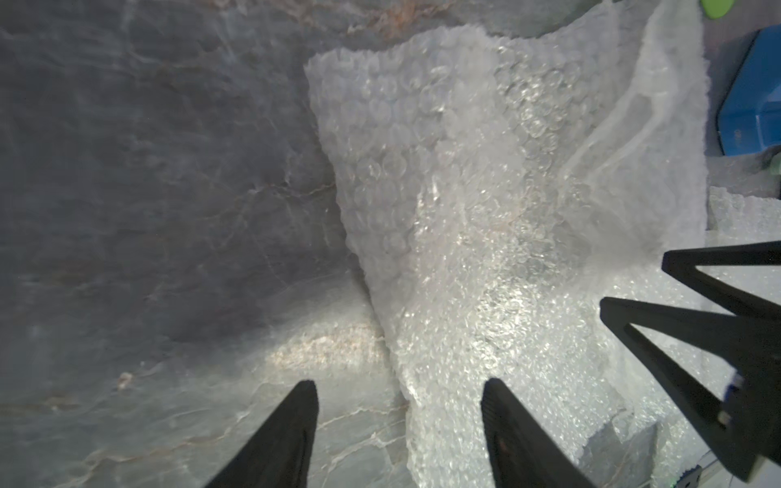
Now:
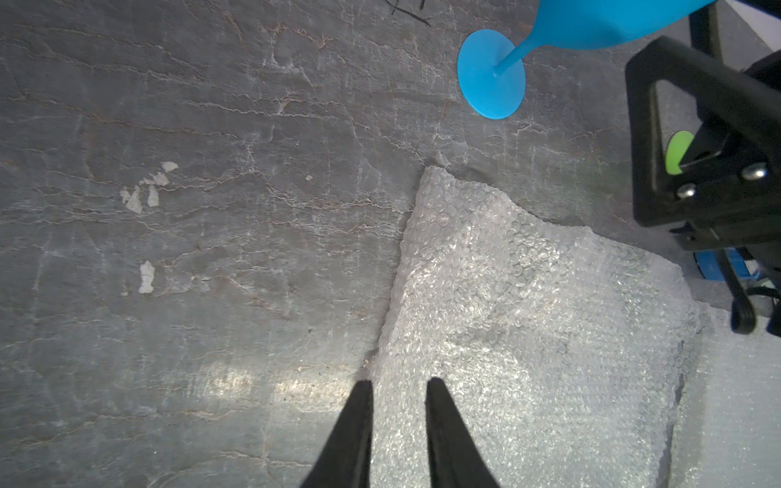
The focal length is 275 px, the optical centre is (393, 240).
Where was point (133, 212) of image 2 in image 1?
out of view
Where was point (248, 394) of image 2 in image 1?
out of view
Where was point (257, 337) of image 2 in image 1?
out of view
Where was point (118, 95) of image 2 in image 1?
out of view
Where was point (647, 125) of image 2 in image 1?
moved
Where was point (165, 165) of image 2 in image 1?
out of view
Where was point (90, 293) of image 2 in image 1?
out of view
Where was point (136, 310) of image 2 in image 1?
out of view
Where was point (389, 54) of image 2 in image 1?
out of view
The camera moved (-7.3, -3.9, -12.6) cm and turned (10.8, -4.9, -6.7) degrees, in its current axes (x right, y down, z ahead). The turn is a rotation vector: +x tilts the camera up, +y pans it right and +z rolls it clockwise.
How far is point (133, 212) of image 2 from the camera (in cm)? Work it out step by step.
In image 1: out of view, so can't triangulate
Depth by eye ~ 17.2 cm
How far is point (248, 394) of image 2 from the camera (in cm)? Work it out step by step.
In image 1: out of view, so can't triangulate
Depth by eye ~ 19.7 cm
